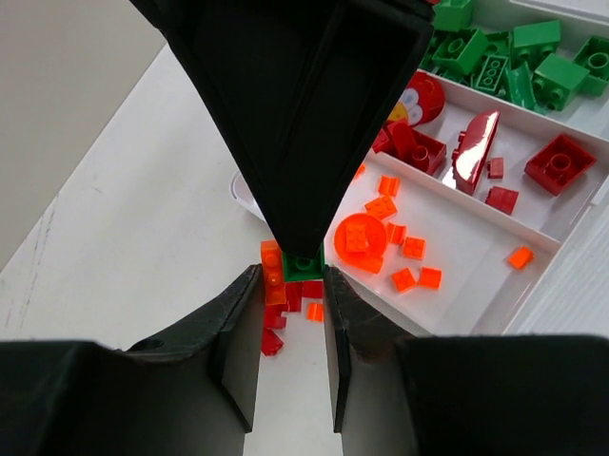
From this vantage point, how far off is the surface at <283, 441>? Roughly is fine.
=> 32 cm
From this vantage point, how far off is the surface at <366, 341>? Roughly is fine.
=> 7 cm
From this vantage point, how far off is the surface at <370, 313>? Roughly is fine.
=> 9 cm
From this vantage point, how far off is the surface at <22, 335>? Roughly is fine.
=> 48 cm
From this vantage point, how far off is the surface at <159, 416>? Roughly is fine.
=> 5 cm
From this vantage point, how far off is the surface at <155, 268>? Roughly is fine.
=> 42 cm
